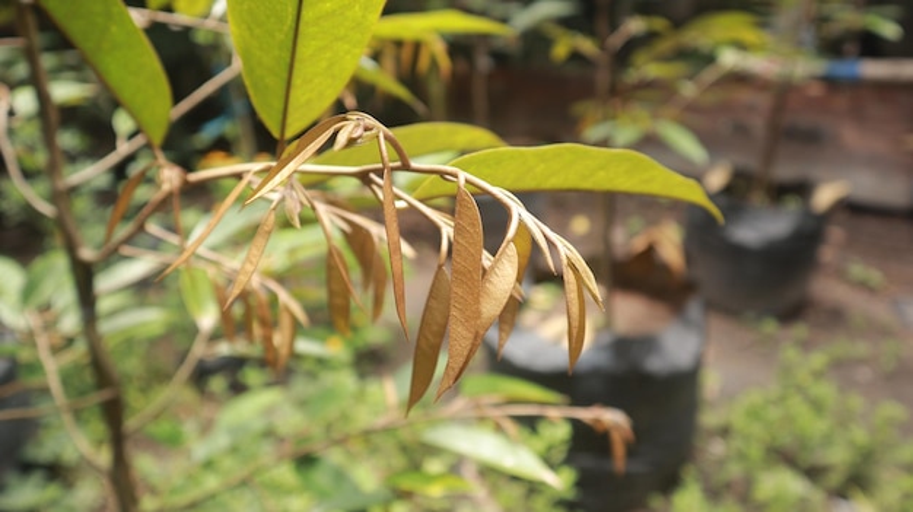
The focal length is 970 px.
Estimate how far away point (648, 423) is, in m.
1.286
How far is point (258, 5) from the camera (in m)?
0.383
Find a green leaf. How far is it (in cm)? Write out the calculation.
Position in the image: (573, 172)
Endpoints: (422, 181), (699, 184)
Span in pixels = √((699 − 422)² + (184 − 181)²) = 277 px
True span ≈ 11.9 cm
Depth = focal length × true span ÷ span in pixels = 970 × 11.9 ÷ 277 = 41.7 cm
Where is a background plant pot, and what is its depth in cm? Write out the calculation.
Position in the image: (753, 256)
Endpoints: (686, 253), (816, 257)
Span in pixels = √((816 − 686)² + (257 − 253)²) = 130 px
True span ≈ 26.0 cm
Depth = focal length × true span ÷ span in pixels = 970 × 26.0 ÷ 130 = 194.0 cm
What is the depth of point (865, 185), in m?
2.602
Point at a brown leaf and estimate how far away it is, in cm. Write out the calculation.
Position in the image: (464, 289)
Endpoints: (439, 397), (470, 194)
Span in pixels = √((470 − 439)² + (397 − 194)²) = 205 px
True span ≈ 6.8 cm
Depth = focal length × true span ÷ span in pixels = 970 × 6.8 ÷ 205 = 32.2 cm
